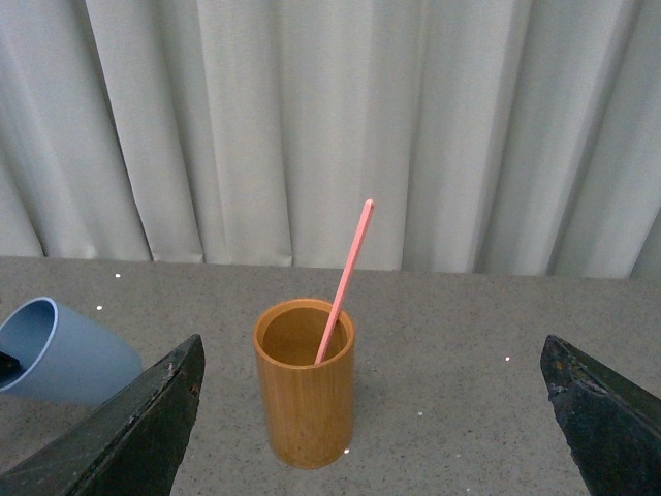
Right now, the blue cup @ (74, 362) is 31 cm from the gripper tips.
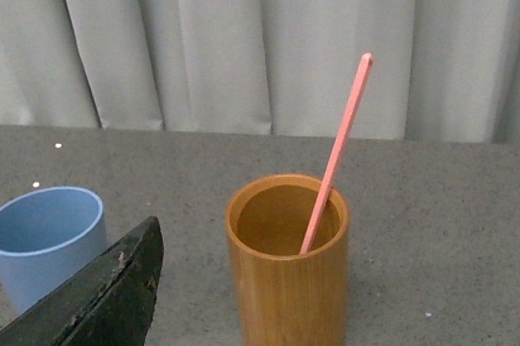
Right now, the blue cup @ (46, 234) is 36 cm from the gripper tips.
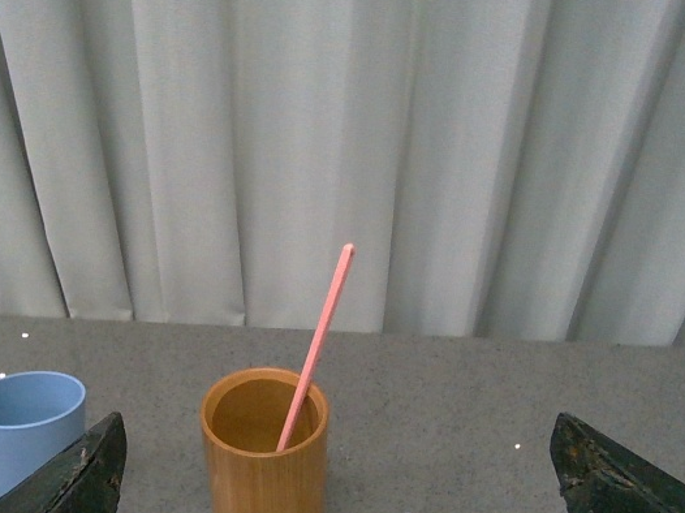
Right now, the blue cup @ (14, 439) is 29 cm from the gripper tips.
